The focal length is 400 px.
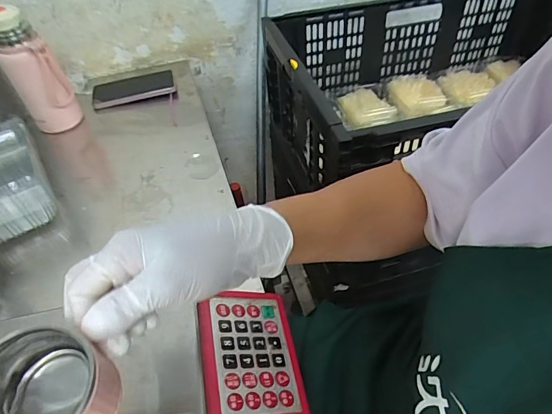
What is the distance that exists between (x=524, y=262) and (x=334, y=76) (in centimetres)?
64.5

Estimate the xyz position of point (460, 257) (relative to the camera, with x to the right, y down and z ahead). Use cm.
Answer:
(12.6, 3.5, 27.2)

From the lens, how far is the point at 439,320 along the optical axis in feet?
0.901

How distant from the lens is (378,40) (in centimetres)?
76.0

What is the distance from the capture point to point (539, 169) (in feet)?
0.739

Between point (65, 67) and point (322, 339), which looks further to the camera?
point (65, 67)

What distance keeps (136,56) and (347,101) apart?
441 mm

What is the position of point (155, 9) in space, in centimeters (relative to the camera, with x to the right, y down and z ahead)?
(-23.2, -38.0, 78.1)

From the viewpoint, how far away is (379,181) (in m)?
0.372

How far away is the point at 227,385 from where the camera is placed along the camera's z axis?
355 mm

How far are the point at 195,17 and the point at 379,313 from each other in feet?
2.163

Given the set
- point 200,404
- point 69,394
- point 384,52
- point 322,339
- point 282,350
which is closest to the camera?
point 69,394

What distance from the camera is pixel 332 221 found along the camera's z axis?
0.332m

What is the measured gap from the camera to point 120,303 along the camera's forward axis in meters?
0.236

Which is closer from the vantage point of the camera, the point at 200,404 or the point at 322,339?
the point at 200,404

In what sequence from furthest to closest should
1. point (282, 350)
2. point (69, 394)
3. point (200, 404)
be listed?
1. point (282, 350)
2. point (200, 404)
3. point (69, 394)

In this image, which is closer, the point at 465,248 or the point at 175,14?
the point at 465,248

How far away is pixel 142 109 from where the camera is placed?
0.772 m

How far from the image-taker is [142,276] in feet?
0.803

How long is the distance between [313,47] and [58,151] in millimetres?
507

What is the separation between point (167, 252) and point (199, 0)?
685mm

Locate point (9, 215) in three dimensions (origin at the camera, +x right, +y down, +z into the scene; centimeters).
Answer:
(-35.7, 1.1, 54.3)

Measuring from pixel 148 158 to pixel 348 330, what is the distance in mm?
423
